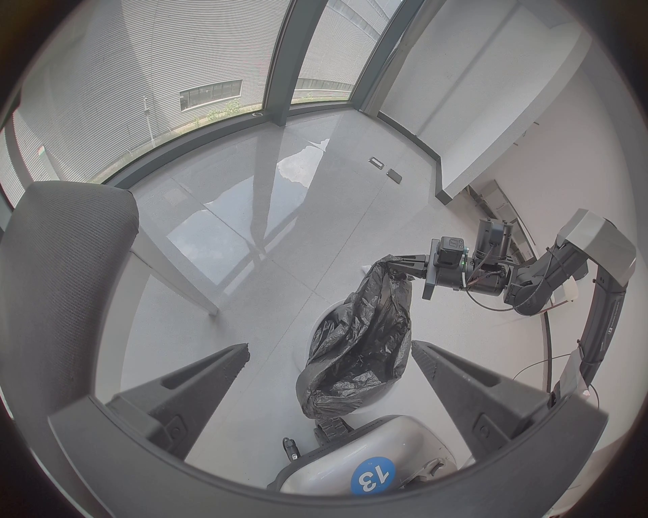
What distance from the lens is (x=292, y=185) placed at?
0.758 meters

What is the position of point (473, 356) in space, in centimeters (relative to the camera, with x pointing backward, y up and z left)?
(-70.5, -54.3, -83.9)

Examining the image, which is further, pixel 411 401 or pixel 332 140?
pixel 332 140

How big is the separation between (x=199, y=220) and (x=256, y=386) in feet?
1.861

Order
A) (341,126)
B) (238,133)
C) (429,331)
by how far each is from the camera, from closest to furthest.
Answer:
(429,331)
(238,133)
(341,126)

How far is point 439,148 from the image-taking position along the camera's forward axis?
1773 millimetres

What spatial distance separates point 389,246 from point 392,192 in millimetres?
465

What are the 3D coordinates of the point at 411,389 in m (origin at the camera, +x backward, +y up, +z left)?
(-0.524, -0.495, -0.336)

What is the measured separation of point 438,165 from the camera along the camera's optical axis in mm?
1721

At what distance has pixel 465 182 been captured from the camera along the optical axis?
1.100 meters

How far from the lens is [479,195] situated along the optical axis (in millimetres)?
1818

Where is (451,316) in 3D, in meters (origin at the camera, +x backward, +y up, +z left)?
(-0.759, -0.300, -0.665)

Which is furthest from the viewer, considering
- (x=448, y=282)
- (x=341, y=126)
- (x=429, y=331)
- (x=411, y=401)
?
(x=341, y=126)

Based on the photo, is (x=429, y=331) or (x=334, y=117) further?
(x=334, y=117)

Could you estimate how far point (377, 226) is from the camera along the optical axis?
83.9cm

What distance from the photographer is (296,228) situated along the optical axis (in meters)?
0.665

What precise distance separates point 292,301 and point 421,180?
4.992 ft

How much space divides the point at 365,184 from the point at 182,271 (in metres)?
0.989

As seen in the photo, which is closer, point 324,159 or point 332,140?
point 324,159

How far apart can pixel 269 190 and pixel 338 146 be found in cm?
70.6

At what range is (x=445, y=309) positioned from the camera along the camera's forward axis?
0.764 meters

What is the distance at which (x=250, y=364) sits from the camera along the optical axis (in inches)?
16.57

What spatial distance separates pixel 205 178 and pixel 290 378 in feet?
2.652
